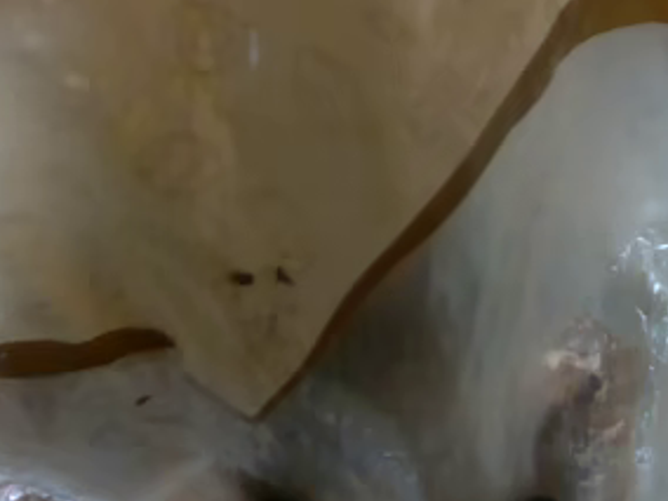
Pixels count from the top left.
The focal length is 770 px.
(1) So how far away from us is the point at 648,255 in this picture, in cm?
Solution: 10.1 centimetres
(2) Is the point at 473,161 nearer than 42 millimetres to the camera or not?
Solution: no
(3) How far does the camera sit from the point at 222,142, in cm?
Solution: 10.6 centimetres
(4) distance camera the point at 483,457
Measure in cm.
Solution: 10.5 centimetres
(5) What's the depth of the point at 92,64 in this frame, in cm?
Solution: 10.7 centimetres
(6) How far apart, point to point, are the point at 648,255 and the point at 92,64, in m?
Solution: 0.080 metres
